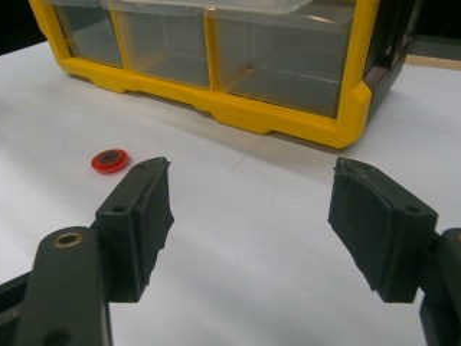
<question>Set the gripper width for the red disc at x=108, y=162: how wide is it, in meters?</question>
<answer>Maybe 0.030 m.</answer>
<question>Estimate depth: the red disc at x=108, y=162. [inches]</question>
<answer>Somewhere near 9.9 in.</answer>
